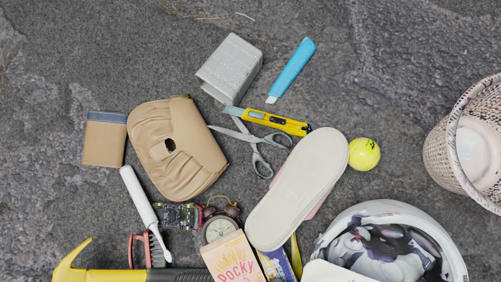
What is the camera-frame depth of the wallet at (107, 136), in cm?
73.6
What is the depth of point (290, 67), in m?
0.73
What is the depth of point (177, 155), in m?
0.64
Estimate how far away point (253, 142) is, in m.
0.70
